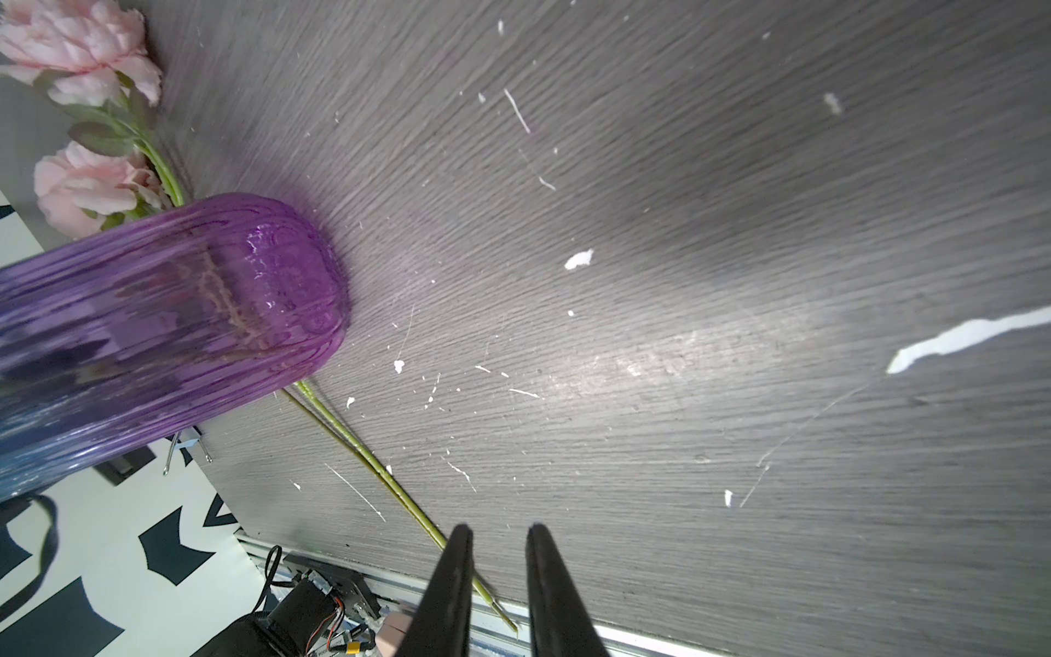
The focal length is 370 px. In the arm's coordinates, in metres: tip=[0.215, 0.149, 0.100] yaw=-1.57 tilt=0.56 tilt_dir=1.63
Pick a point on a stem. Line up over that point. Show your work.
Stem: at (345, 436)
Where the gripper would land: (607, 367)
Gap right in the picture ≈ -0.200 m
Gap up in the picture ≈ -0.129 m
Picture right, in the arm's axes = (cos(yaw), sin(yaw)) = (cos(-1.57), sin(-1.57)) = (0.001, -1.000)
Picture up, in the arm's axes = (-sin(yaw), cos(yaw)) = (1.000, 0.001)
Move = gap right × picture right + gap up × picture up = -0.200 × (0.001, -1.000) + (-0.129) × (1.000, 0.001) = (-0.129, 0.200) m
New position = tip + move = (0.215, 0.149) + (-0.129, 0.200) = (0.086, 0.349) m
Length of the move = √((-0.129)² + 0.200²) = 0.238 m
Lined up before moving (within 0.02 m)? 0.238 ≥ 0.02, so no
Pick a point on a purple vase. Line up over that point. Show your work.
Purple vase: at (180, 313)
Where the gripper would land: (607, 367)
Gap right in the picture ≈ -0.179 m
Gap up in the picture ≈ 0.013 m
Picture right, in the arm's axes = (cos(yaw), sin(yaw)) = (cos(-1.57), sin(-1.57)) = (0.001, -1.000)
Picture up, in the arm's axes = (-sin(yaw), cos(yaw)) = (1.000, 0.001)
Move = gap right × picture right + gap up × picture up = -0.179 × (0.001, -1.000) + 0.013 × (1.000, 0.001) = (0.013, 0.179) m
New position = tip + move = (0.215, 0.149) + (0.013, 0.179) = (0.228, 0.328) m
Length of the move = √(0.013² + 0.179²) = 0.179 m
Lined up before moving (within 0.02 m)? 0.179 ≥ 0.02, so no
